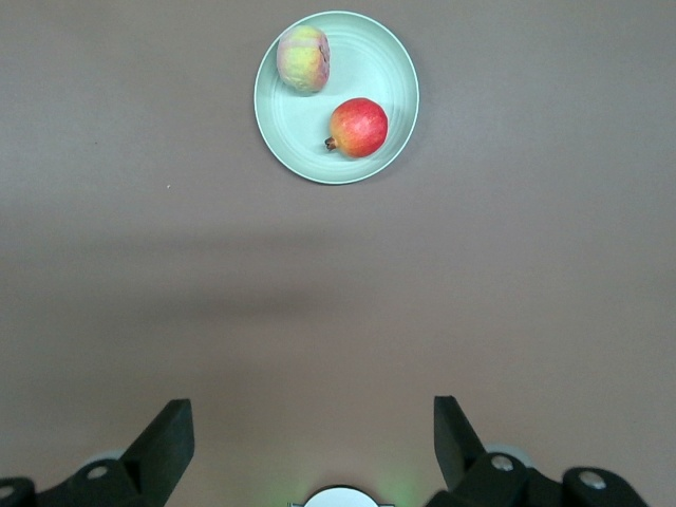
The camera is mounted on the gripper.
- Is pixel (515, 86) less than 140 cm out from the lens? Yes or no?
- yes
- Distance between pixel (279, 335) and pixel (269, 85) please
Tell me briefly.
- Best guess: 37.2 cm.
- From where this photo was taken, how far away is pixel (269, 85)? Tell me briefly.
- 56.4 cm.
